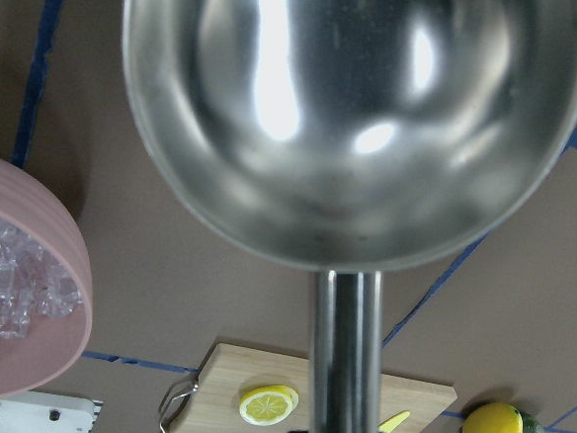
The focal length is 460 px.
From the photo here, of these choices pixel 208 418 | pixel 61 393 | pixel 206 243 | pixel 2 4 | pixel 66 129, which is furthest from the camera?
pixel 208 418

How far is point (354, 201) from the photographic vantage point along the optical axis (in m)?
0.124

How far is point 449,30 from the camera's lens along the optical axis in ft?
0.408

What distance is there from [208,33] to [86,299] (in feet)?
0.739

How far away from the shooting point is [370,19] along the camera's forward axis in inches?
4.88

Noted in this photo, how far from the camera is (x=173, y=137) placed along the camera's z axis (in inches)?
4.71

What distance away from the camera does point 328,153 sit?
4.97 inches

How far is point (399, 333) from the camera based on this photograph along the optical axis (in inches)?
20.42

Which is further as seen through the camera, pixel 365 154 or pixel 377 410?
pixel 365 154

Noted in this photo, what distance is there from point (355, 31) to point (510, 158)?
0.054 meters

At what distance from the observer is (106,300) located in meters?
0.429

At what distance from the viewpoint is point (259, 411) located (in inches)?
20.36

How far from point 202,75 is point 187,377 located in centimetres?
45.9

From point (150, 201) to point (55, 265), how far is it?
8.8 centimetres

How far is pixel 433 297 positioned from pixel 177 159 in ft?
1.391

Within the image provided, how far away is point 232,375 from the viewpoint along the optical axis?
0.498 m

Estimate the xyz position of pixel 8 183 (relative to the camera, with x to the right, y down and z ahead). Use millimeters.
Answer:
(-166, -20, 273)

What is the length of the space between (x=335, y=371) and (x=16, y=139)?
1.020 ft

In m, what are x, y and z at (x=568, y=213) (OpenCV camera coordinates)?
(0.271, -0.003, 0.436)

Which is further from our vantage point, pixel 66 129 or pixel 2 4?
pixel 66 129

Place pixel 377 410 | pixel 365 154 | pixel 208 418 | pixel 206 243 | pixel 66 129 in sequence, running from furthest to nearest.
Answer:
pixel 208 418 → pixel 206 243 → pixel 66 129 → pixel 365 154 → pixel 377 410

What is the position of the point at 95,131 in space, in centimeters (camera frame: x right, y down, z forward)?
(-13.7, -6.0, 32.7)

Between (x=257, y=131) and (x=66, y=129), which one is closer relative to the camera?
(x=257, y=131)
